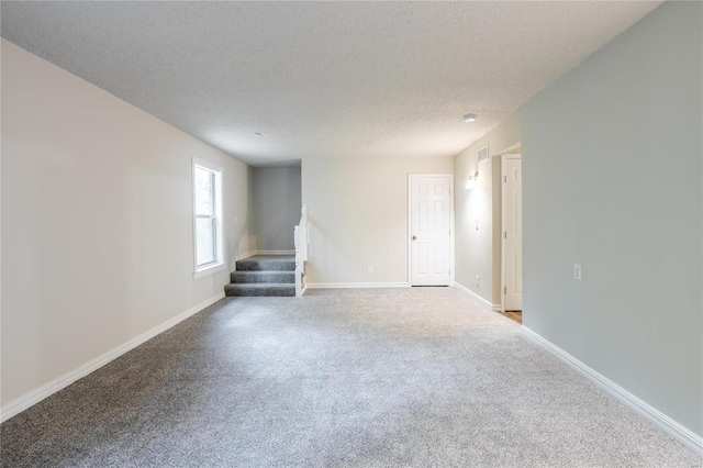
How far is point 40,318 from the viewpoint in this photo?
2389mm

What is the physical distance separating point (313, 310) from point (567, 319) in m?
3.01

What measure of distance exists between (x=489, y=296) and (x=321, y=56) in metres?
3.72

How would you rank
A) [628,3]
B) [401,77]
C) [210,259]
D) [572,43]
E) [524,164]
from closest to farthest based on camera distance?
1. [628,3]
2. [572,43]
3. [401,77]
4. [524,164]
5. [210,259]

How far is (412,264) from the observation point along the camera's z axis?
621cm

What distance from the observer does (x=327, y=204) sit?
616 cm

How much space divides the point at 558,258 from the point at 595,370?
3.01ft

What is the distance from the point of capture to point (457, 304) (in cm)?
490

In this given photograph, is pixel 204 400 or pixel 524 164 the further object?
pixel 524 164

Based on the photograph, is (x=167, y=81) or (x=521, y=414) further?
(x=167, y=81)

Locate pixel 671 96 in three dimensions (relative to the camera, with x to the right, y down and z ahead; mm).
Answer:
(1782, -767, 1875)

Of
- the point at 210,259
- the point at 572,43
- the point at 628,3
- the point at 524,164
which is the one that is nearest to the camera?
the point at 628,3

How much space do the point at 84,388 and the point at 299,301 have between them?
115 inches

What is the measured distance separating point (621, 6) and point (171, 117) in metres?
3.99

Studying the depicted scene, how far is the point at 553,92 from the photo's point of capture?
300 centimetres

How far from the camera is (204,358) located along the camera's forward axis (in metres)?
3.04

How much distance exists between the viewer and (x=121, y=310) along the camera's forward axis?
10.5 ft

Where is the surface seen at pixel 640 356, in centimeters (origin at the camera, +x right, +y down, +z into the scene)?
(181, 77, 211)

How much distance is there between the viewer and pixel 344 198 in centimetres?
616

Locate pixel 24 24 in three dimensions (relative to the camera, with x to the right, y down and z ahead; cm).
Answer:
(-198, -126, 204)

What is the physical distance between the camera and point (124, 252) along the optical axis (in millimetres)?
3254

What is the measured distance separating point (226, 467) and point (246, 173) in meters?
5.80

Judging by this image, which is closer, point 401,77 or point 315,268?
point 401,77
